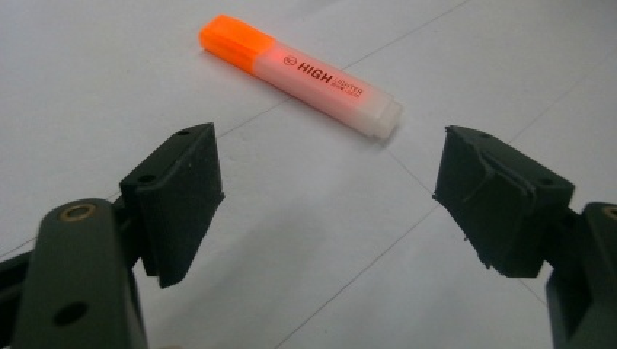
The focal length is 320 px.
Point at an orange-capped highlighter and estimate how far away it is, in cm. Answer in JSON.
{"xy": [361, 105], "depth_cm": 15.7}
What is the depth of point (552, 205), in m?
0.071
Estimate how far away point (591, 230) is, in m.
0.064
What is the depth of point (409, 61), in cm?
19.3
